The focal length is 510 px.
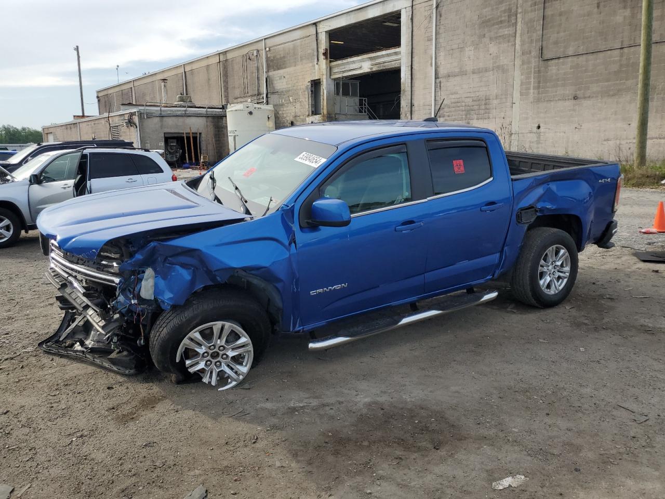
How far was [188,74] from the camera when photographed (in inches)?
1700

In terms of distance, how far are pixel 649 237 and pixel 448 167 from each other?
5.65 metres

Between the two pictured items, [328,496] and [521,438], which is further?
[521,438]

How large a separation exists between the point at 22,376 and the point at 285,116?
31.3m

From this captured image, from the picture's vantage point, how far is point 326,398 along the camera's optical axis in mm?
3689

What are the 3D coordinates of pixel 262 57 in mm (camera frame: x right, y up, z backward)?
(-4742, 13028, -34406)

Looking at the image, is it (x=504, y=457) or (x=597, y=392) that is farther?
(x=597, y=392)

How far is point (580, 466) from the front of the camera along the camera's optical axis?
9.53ft

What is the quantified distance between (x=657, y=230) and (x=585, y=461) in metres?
7.05

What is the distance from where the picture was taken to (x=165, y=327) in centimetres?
351

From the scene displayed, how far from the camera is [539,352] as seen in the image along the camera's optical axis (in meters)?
4.41

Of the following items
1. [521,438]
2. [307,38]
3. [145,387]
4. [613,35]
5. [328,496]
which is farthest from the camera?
[307,38]

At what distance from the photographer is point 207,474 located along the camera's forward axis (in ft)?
9.44

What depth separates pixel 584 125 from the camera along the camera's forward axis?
61.9 ft

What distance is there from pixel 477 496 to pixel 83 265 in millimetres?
3116

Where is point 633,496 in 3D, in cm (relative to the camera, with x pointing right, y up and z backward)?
(157, -129, -265)

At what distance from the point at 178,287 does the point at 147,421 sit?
0.91 m

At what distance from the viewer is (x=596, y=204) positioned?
18.2ft

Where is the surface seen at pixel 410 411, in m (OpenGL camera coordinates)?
(0.54, -1.12, -3.51)

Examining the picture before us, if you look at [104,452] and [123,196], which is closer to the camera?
[104,452]

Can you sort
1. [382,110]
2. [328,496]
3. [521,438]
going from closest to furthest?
[328,496]
[521,438]
[382,110]

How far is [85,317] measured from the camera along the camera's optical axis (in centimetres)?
410

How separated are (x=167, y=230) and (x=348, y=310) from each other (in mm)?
1533
